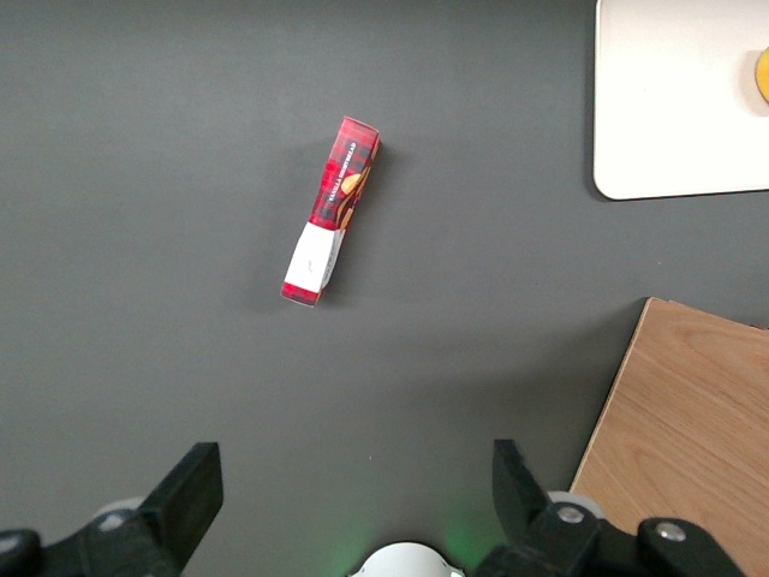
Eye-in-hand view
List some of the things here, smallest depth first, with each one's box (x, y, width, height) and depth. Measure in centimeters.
1. red and white box: [281, 117, 99, 190], 50.3 cm
2. white tray: [594, 0, 175, 200], 59.8 cm

